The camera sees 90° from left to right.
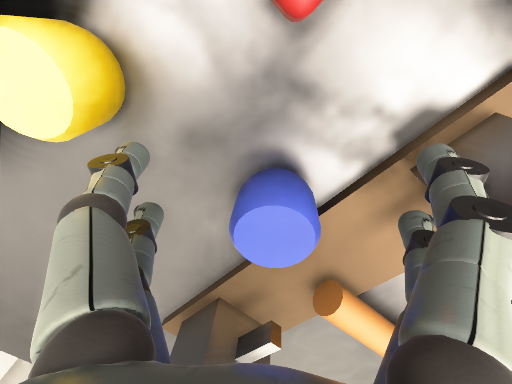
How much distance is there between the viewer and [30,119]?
128 millimetres

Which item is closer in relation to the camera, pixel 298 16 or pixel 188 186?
pixel 298 16

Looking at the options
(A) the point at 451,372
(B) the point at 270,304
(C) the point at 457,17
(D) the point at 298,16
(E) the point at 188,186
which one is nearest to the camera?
(A) the point at 451,372

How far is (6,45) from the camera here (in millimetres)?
111

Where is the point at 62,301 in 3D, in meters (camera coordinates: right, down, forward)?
(-0.036, 0.020, 0.047)

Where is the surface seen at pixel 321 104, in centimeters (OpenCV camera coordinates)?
(4.0, -5.3, 15.4)

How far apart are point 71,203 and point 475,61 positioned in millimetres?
198

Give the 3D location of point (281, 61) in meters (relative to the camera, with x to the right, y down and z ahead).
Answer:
(0.014, -0.074, 0.144)

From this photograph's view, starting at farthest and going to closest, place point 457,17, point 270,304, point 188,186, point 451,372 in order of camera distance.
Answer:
point 270,304 → point 188,186 → point 457,17 → point 451,372

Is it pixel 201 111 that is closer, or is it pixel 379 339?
pixel 201 111

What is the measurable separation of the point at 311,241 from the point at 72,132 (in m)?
0.145

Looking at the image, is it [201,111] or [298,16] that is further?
[201,111]

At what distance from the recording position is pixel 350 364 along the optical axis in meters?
0.304

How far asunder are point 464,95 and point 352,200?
0.283 feet

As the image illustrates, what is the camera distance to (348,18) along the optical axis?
13.2cm

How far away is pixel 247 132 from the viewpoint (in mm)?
167

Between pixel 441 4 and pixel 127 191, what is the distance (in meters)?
0.171

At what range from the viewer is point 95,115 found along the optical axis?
0.137 meters

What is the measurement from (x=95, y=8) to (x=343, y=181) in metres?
0.181

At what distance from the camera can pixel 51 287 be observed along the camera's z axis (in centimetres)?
5.1

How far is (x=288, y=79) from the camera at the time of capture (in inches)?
5.86

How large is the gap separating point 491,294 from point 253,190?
118mm

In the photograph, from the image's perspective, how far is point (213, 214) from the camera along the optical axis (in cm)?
20.5
